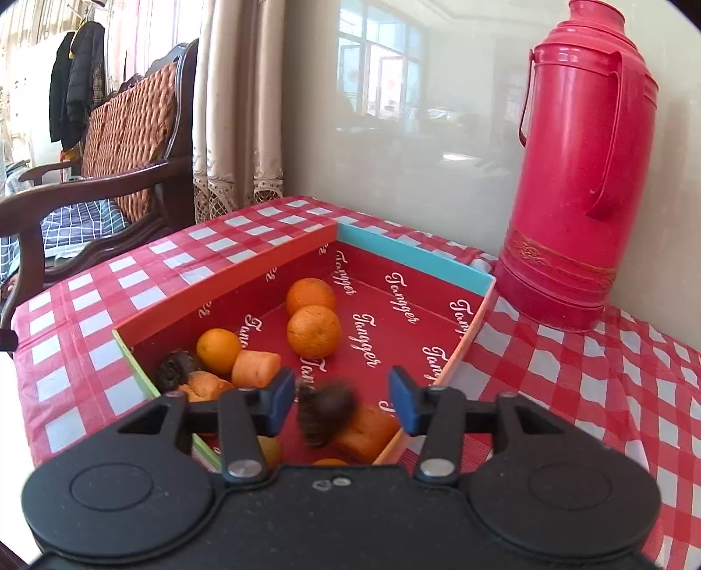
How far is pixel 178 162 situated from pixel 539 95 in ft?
2.302

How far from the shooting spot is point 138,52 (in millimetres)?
1036

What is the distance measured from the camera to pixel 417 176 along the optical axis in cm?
48.6

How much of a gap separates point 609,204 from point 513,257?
125 millimetres

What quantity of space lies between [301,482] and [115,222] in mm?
994

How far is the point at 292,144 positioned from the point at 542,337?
1.902 ft

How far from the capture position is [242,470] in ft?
0.180

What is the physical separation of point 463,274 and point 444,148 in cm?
27.3

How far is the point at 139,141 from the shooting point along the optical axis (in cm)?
71.6

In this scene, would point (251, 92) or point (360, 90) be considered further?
point (251, 92)

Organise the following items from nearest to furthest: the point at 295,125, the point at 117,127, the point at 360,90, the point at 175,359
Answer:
the point at 175,359 < the point at 360,90 < the point at 295,125 < the point at 117,127

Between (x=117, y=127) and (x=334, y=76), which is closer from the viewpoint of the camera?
(x=334, y=76)

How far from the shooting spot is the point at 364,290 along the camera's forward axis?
0.322 meters

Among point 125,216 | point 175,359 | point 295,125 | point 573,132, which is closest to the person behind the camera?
point 175,359

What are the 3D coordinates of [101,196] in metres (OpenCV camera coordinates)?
(-0.489, -0.207, 0.504)

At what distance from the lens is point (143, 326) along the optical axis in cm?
18.0

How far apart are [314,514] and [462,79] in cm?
51.0

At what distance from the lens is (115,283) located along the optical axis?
309 mm

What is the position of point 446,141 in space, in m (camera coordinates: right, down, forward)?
(0.154, -0.234, 0.432)

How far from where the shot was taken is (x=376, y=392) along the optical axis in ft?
0.709

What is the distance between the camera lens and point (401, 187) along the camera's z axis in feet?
1.672

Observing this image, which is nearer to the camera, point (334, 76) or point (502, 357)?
point (502, 357)

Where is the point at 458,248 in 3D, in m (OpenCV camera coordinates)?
(0.161, -0.069, 0.433)
